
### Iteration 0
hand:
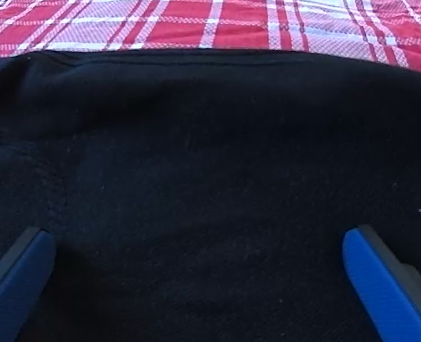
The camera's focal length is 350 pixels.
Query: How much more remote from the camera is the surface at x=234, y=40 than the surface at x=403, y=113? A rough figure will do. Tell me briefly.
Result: Close to 0.08 metres.
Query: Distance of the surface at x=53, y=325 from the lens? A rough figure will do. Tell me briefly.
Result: About 0.09 metres.
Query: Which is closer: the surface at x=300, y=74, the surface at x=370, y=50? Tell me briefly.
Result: The surface at x=300, y=74.
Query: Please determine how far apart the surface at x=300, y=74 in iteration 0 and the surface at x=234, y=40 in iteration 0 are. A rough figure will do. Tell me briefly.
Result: Straight line: 0.08 metres.

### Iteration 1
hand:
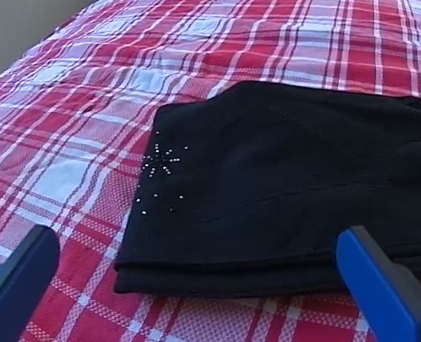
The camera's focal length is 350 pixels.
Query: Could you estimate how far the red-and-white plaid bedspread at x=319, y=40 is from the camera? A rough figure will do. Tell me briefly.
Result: That's 0.40 metres.
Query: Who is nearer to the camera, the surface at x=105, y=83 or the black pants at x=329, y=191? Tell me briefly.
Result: The black pants at x=329, y=191, I think.
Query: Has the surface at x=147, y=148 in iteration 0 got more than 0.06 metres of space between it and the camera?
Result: yes
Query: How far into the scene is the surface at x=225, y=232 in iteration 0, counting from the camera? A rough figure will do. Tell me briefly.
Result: Approximately 0.11 metres.
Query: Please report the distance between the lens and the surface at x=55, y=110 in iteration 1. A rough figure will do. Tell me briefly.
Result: Maybe 0.35 metres.
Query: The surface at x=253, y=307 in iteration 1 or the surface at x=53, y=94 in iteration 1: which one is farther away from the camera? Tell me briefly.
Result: The surface at x=53, y=94 in iteration 1 is more distant.
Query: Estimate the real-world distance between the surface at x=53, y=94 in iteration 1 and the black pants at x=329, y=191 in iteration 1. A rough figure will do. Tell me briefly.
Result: Around 0.34 metres, point to point.
